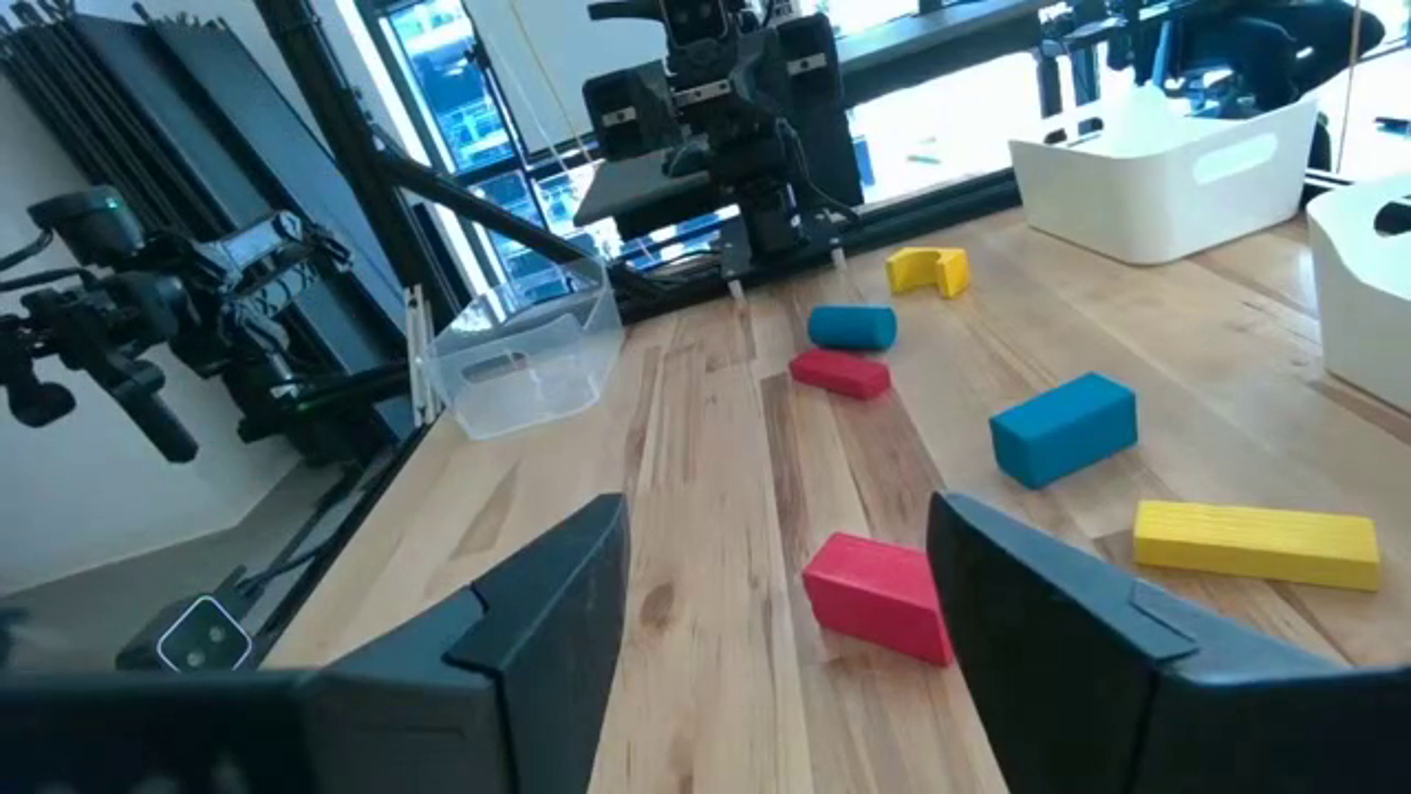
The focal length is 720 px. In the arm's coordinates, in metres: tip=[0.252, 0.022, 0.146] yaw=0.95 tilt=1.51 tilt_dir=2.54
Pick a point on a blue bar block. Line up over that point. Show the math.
Blue bar block: pixel (1070, 428)
Going straight down, the gripper lands: below the picture
Offset right in the picture: about 0.120 m
Offset up in the picture: about 0.205 m
Picture right, in the arm's axes = (cos(yaw), sin(yaw)) = (cos(0.95), sin(0.95)) = (0.582, 0.813)
Picture up, in the arm's axes = (-sin(yaw), cos(yaw)) = (-0.813, 0.582)
Move = offset right * picture right + offset up * picture up = 0.120 * (0.582, 0.813) + 0.205 * (-0.813, 0.582) = (-0.097, 0.217) m
New position = tip + move = (0.252, 0.022) + (-0.097, 0.217) = (0.155, 0.239) m
Distance to move = sqrt((-0.097)^2 + 0.217^2) = 0.238 m
Lined up to begin with (within 0.02 m)? 0.238 >= 0.02, so no
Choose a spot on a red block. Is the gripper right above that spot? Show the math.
Red block: pixel (869, 585)
Going straight down, the gripper lands: below the picture
Offset right in the picture: about 0.010 m
Offset up in the picture: about 0.134 m
Picture right, in the arm's axes = (cos(yaw), sin(yaw)) = (cos(0.95), sin(0.95)) = (0.582, 0.813)
Picture up, in the arm's axes = (-sin(yaw), cos(yaw)) = (-0.813, 0.582)
Move = offset right * picture right + offset up * picture up = 0.010 * (0.582, 0.813) + 0.134 * (-0.813, 0.582) = (-0.103, 0.086) m
New position = tip + move = (0.252, 0.022) + (-0.103, 0.086) = (0.149, 0.108) m
Distance to move = sqrt((-0.103)^2 + 0.086^2) = 0.134 m
Lined up (within 0.02 m)? 0.134 >= 0.02, so no
